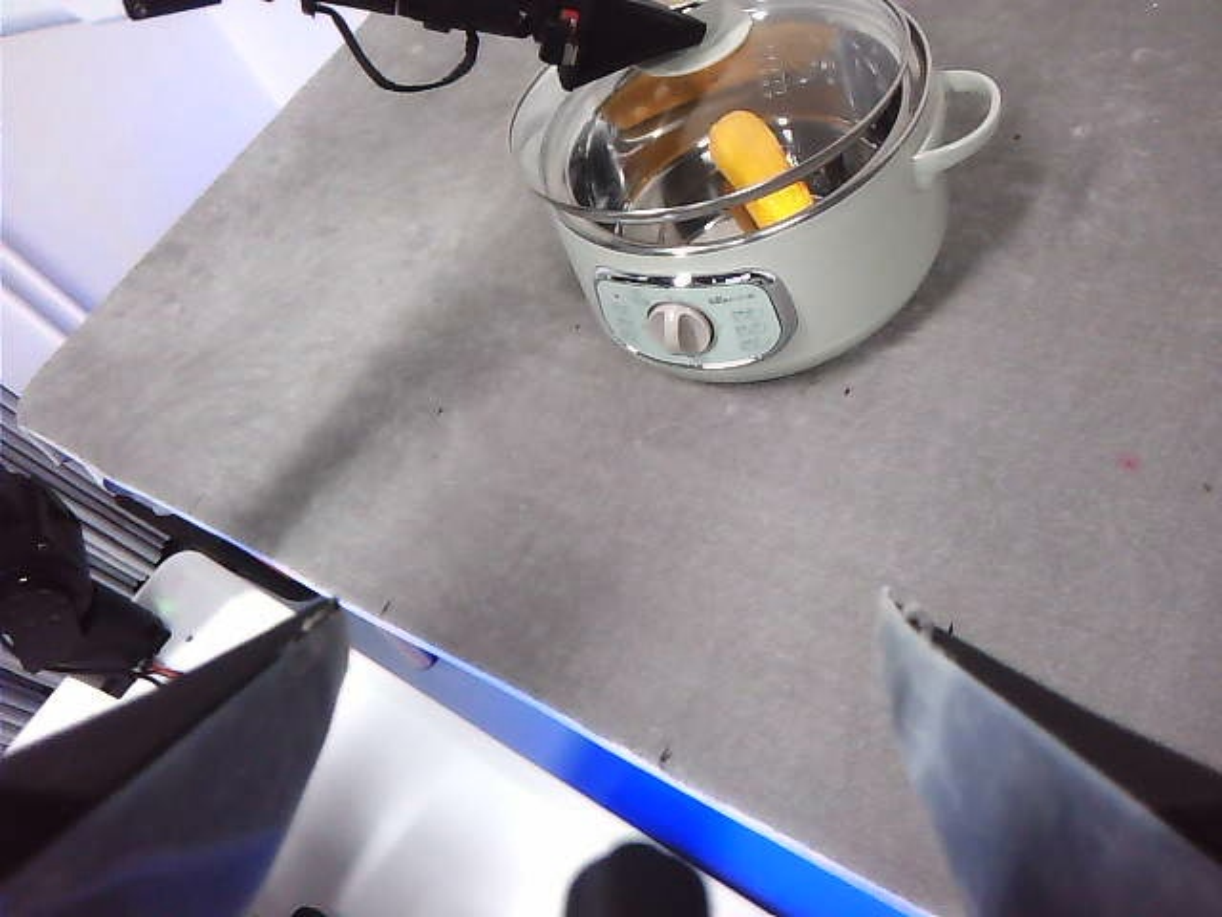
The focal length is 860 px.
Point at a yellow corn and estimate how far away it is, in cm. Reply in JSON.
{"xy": [745, 148], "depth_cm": 54.8}
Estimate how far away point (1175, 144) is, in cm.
55.2
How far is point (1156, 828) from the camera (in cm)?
7.7
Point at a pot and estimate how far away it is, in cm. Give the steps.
Pixel: (715, 295)
Endpoints: (572, 264), (994, 84)
Span in the image = √((994 − 572)² + (264 − 84)²) = 459 px
Physical span ≈ 25.1 cm
Depth = focal length × physical span / span in the image = 860 × 25.1 / 459 = 47.0 cm
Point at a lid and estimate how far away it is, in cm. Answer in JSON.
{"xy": [613, 151], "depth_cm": 58.1}
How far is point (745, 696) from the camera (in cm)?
45.2
